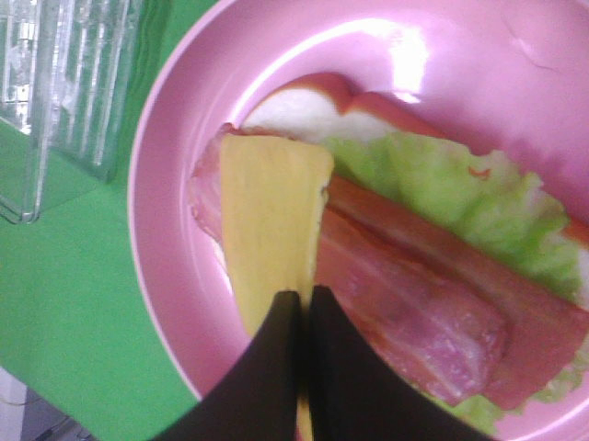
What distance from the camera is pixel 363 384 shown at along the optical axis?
0.244 ft

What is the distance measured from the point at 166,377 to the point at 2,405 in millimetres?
1018

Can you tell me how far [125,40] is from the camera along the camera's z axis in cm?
21.7

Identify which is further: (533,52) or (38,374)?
(38,374)

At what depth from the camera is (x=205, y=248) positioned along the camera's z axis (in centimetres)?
21.6

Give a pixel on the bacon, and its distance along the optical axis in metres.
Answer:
[415, 313], 0.151 metres

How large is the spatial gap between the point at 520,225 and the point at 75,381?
306 mm

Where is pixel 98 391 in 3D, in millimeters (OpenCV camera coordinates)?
(-130, 125, 309)

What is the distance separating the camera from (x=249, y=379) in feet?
0.254

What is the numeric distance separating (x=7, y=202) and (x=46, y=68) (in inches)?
2.83

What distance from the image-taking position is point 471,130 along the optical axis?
6.02 inches

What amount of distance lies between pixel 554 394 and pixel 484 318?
0.035 m

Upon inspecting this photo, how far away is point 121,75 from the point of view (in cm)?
22.3

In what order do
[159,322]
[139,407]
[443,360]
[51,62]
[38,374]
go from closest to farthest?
[443,360]
[51,62]
[159,322]
[139,407]
[38,374]

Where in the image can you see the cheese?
[267,211]

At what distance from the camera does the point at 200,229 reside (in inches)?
8.44

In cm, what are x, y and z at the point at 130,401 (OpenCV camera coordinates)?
(-10.4, 12.6, 29.5)

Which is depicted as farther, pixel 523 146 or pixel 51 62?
pixel 51 62

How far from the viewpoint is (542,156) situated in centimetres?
14.5
